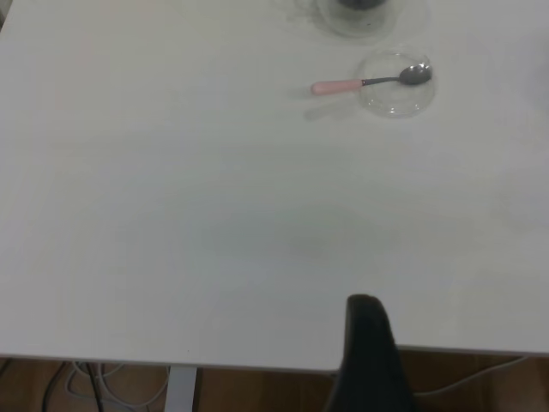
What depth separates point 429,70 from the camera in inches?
22.85

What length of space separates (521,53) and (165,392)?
102.2cm

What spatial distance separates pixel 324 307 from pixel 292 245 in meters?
0.066

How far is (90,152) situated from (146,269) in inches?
5.73

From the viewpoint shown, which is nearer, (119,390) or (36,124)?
(36,124)

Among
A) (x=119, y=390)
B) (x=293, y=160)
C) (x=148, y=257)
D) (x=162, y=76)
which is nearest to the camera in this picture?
(x=148, y=257)

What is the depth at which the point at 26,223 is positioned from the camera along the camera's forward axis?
1.668 ft

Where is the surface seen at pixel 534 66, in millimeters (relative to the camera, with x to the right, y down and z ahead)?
(281, -161, 586)

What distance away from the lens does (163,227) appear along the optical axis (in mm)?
505

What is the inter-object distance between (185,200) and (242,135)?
93 millimetres

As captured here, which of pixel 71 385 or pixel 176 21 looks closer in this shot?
pixel 176 21

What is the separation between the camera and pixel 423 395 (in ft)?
4.039

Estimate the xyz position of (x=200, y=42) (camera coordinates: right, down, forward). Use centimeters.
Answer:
(-9.2, -19.5, 60.5)

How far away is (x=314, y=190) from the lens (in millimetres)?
522

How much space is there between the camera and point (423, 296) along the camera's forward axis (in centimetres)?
47.5

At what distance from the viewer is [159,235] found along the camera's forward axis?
0.502 m

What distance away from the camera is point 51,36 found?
23.97 inches

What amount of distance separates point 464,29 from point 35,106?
1.590 ft

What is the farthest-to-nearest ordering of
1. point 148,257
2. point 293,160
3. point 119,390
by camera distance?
1. point 119,390
2. point 293,160
3. point 148,257

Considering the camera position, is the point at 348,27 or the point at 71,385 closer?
the point at 348,27

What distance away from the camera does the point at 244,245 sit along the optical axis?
0.497 metres

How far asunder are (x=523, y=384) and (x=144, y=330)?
107.7 cm

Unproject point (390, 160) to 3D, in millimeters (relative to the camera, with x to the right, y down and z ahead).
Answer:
(112, -52, 536)
